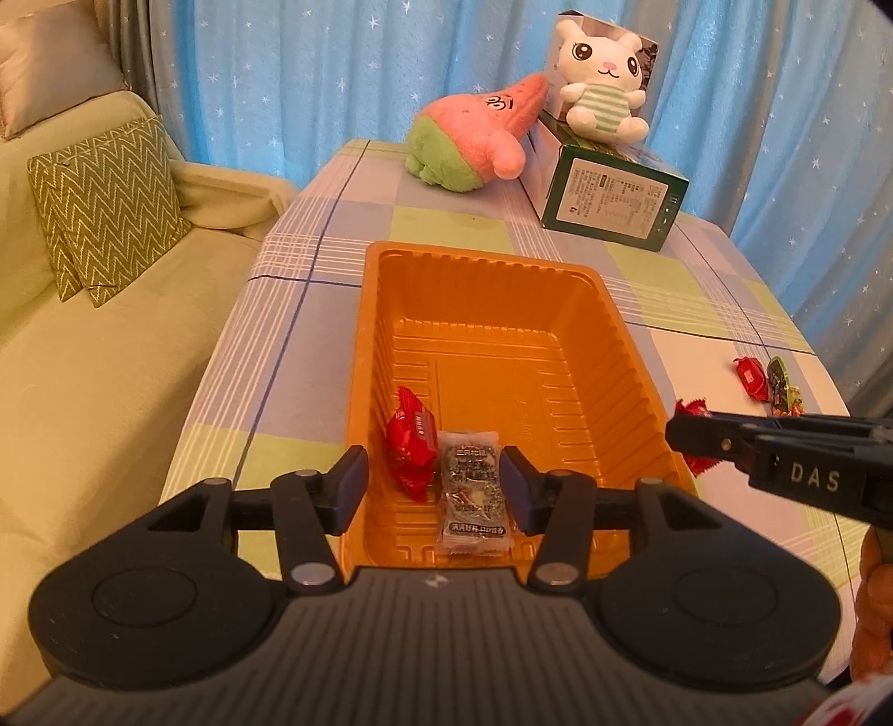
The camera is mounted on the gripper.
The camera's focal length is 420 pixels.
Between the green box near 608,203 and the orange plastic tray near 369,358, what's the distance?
Roughly 43.0 cm
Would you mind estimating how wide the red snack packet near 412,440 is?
Roughly 3.0 cm
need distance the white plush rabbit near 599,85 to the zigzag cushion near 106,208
Roughly 102.5 cm
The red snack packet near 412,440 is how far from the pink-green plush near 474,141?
Roughly 44.0 cm
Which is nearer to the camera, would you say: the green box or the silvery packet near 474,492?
The silvery packet
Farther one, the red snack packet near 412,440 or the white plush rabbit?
The white plush rabbit
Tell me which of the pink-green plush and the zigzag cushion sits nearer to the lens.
The pink-green plush
